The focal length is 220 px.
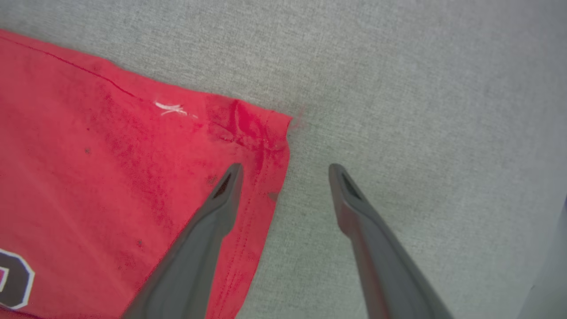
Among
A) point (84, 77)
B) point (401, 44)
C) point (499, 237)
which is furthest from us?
point (499, 237)

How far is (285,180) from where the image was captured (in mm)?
145

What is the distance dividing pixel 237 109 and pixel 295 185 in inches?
2.44

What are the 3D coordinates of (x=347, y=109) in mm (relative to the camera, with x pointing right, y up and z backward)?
(44, 32, -147)

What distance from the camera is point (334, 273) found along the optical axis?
0.519 ft

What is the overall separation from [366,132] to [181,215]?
0.438ft

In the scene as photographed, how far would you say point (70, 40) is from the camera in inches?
4.82

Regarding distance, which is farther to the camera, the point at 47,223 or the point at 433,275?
the point at 433,275

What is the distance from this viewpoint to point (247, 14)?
0.442 ft

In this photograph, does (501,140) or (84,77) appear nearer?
(84,77)

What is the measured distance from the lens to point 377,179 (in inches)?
6.07

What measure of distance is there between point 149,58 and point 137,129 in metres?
0.04

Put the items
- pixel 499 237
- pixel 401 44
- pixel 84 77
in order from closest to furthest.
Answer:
pixel 84 77
pixel 401 44
pixel 499 237

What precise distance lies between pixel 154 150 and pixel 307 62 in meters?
0.11

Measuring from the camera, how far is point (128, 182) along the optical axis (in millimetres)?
130

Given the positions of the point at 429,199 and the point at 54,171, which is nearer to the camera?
the point at 54,171

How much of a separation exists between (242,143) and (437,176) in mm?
146

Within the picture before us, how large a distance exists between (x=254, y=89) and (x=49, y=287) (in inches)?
7.45

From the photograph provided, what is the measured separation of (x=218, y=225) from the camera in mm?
77

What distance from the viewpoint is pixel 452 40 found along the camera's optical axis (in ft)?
0.51

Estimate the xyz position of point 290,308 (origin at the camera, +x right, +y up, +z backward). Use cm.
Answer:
(0.6, -11.3, -15.9)

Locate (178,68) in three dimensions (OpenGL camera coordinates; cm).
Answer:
(-6.3, 5.4, -13.1)

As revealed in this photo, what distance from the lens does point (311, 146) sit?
0.14m
